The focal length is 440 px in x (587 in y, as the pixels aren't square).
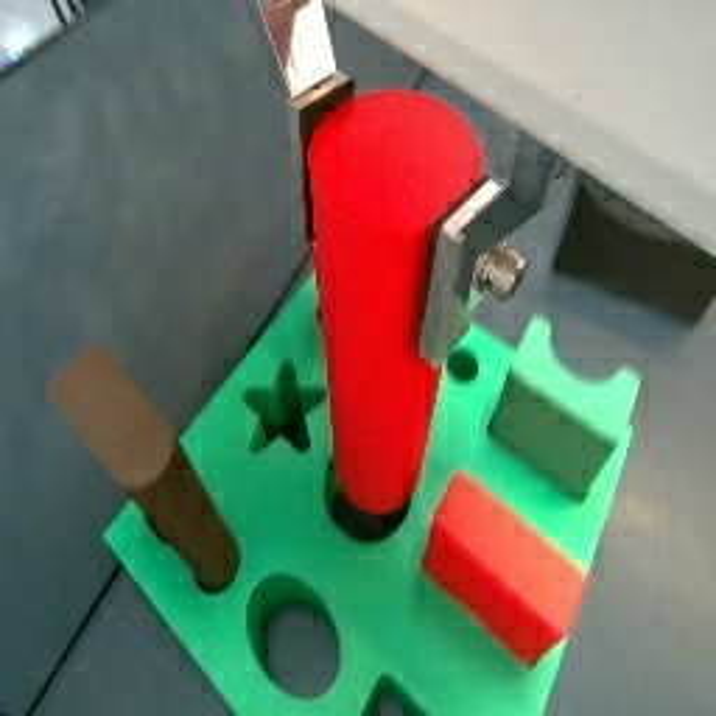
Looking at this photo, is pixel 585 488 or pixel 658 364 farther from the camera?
pixel 658 364

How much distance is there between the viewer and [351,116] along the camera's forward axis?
0.13 m

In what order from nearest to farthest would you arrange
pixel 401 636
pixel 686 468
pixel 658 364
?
pixel 401 636, pixel 686 468, pixel 658 364

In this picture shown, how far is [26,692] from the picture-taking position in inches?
10.19

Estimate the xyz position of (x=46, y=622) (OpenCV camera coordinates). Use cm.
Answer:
(-18.6, 12.0, 26.5)

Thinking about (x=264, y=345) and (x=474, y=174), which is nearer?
(x=474, y=174)

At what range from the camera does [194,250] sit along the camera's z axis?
0.34 m

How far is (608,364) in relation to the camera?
35.2 centimetres

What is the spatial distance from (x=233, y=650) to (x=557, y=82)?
23.2 centimetres

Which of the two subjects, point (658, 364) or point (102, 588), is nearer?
point (102, 588)

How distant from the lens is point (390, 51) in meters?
0.51

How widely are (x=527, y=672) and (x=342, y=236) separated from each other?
192 mm

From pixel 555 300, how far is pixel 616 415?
0.18 metres

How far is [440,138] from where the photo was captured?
130mm

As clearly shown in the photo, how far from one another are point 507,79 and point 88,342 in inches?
11.79

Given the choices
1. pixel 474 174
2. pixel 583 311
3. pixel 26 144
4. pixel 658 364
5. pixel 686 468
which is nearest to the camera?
pixel 474 174

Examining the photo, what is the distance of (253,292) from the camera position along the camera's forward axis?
1.233 feet

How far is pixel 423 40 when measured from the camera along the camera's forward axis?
0.08 meters

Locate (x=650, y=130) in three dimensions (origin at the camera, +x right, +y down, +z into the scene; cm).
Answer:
(4.2, -2.4, 6.1)

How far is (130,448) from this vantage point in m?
0.16

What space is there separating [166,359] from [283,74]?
24.0 cm

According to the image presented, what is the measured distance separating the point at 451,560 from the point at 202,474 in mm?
153

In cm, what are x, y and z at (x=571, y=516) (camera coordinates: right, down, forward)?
(12.7, 6.6, 24.8)
